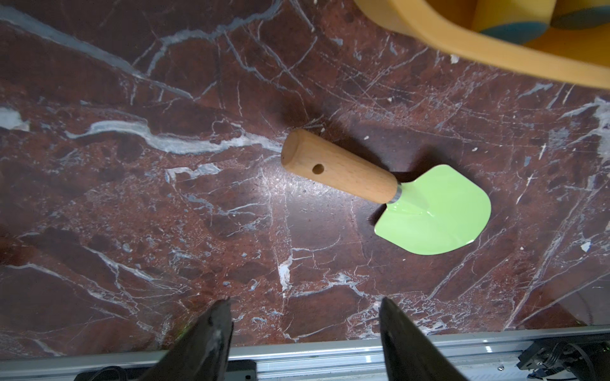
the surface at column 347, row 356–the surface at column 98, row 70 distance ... 358 millimetres
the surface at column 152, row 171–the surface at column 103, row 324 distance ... 178 millimetres
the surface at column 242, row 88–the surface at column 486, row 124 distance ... 165 millimetres
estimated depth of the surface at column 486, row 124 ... 149 millimetres
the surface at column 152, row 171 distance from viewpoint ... 141 millimetres
